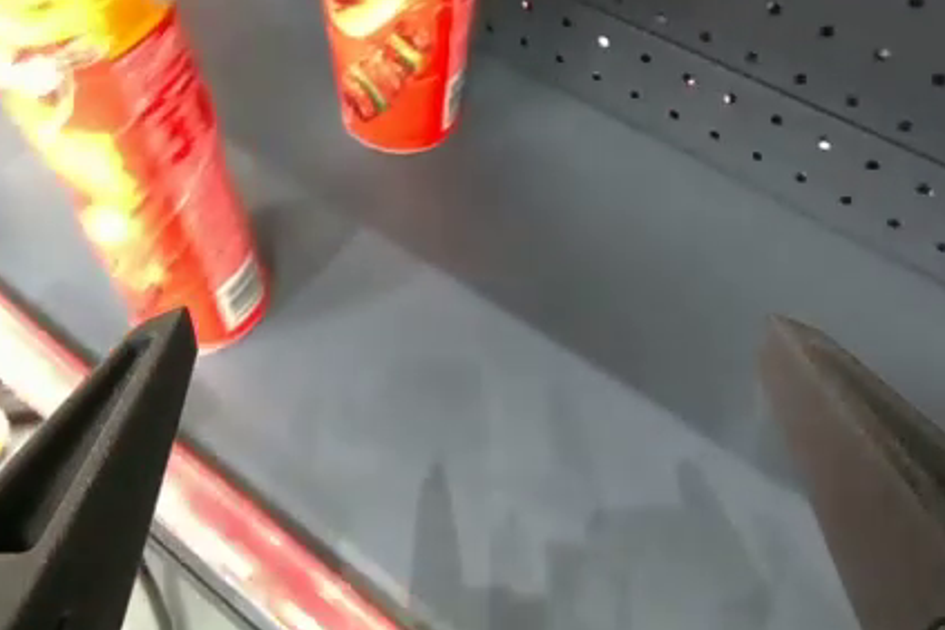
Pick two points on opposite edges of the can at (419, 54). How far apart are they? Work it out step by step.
Actual span ≈ 6.7 cm
Endpoints: (331, 54), (468, 54)
Apparent span = 468 - 331 = 137 px
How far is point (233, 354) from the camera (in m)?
0.358
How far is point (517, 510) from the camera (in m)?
0.321
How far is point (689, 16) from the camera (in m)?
0.358
